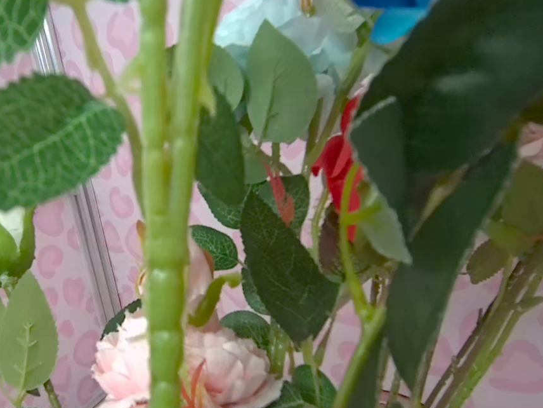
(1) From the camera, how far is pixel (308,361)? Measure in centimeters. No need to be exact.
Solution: 18 centimeters
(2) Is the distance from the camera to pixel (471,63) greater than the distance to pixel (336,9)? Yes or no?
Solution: No
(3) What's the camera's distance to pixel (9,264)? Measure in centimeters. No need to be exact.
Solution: 18 centimeters
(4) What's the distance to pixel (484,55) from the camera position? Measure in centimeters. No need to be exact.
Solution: 9 centimeters
